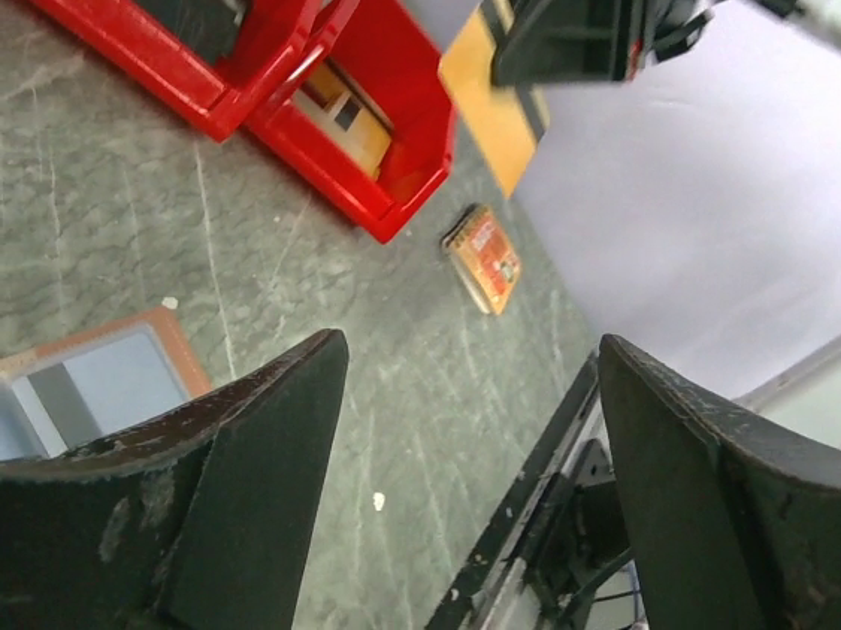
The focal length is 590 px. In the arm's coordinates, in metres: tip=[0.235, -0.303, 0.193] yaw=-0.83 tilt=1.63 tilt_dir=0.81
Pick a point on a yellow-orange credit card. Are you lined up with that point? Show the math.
Yellow-orange credit card: at (505, 130)
Spot straight below the gripper: (128, 521)
Gap right in the picture ~ 0.029 m
Gap up in the picture ~ 0.154 m
Picture right, in the arm's axes = (cos(yaw), sin(yaw)) = (cos(-0.83), sin(-0.83)) = (0.675, -0.738)
Picture up, in the arm's axes = (-sin(yaw), cos(yaw)) = (0.738, 0.675)
Move = gap right * picture right + gap up * picture up = 0.029 * (0.675, -0.738) + 0.154 * (0.738, 0.675) = (0.133, 0.083) m
New position = tip + move = (0.235, -0.303) + (0.133, 0.083) = (0.368, -0.220) m
Length of the move = sqrt(0.133**2 + 0.083**2) = 0.157 m
Lined up (within 0.02 m)? 0.157 >= 0.02, so no
